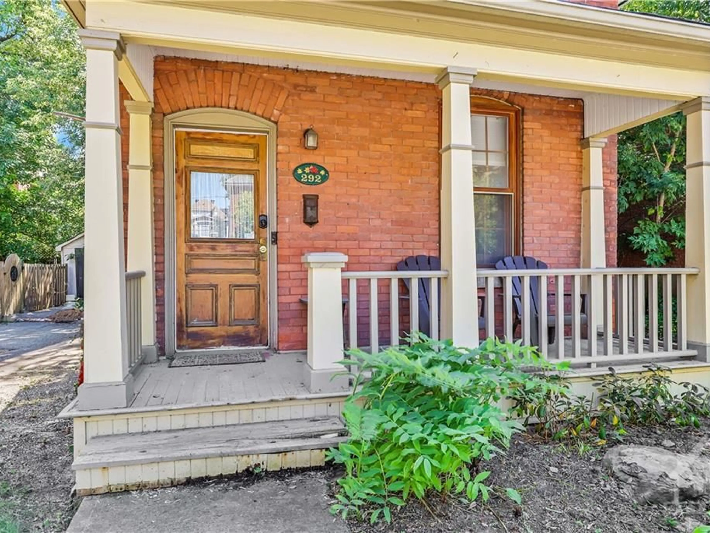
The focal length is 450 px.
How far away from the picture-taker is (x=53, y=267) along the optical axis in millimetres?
11688

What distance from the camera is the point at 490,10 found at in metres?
2.95

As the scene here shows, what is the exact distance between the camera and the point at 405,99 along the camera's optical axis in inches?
171

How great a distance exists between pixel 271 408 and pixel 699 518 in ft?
7.75

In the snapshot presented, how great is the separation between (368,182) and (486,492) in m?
2.90

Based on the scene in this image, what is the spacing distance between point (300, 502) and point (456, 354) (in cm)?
111

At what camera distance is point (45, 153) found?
35.5 ft

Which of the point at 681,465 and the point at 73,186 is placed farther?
the point at 73,186

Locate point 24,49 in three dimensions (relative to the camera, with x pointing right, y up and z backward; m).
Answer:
(-9.08, 5.94, -12.40)

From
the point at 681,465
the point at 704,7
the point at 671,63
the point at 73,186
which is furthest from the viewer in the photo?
the point at 73,186

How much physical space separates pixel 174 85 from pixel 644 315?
197 inches

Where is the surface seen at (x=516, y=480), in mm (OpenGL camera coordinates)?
(914, -1208, -2520)

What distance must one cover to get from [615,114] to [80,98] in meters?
10.6

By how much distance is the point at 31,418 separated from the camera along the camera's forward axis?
374 cm

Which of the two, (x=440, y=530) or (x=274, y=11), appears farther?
(x=274, y=11)

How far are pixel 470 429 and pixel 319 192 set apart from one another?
2.71 metres

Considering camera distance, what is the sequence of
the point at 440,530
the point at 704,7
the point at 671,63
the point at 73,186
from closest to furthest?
the point at 440,530, the point at 671,63, the point at 704,7, the point at 73,186

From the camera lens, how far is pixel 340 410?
296 centimetres

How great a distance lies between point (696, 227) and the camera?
3.68 m

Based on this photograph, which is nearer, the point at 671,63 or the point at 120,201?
the point at 120,201

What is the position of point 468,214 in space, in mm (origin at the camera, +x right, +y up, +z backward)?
(805, 371, -3174)

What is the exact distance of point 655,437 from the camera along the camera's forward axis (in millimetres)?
3087

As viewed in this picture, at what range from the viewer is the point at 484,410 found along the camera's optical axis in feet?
6.96
